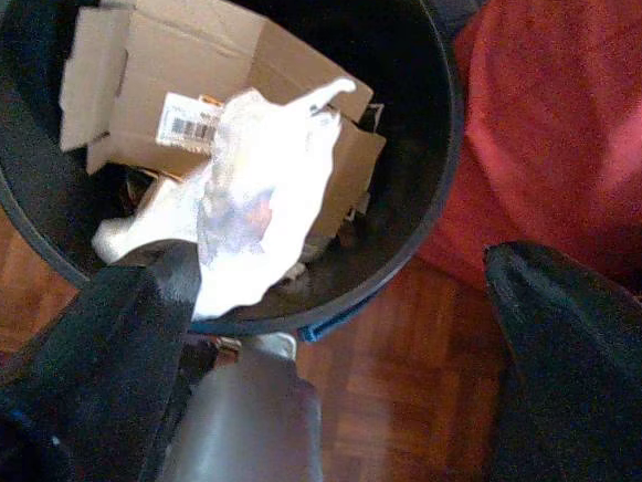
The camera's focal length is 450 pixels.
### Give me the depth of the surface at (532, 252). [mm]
approx. 86mm

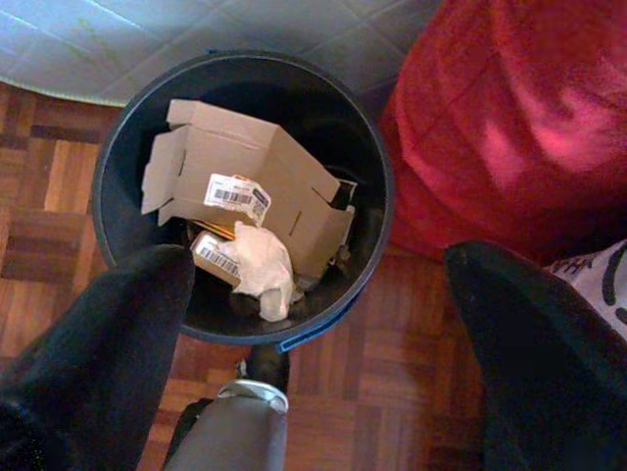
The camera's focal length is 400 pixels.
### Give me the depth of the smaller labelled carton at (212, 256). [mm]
approx. 450mm

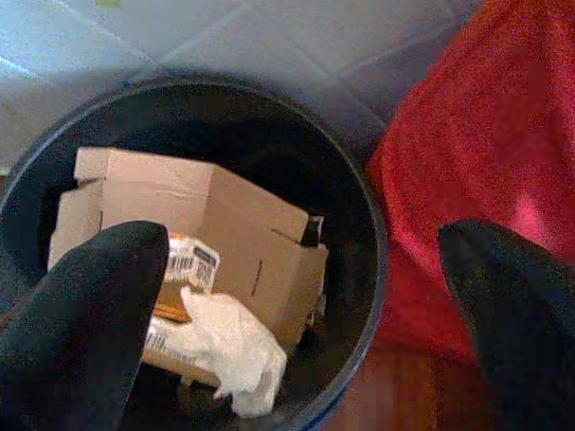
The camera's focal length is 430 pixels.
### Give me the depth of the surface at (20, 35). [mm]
approx. 330mm

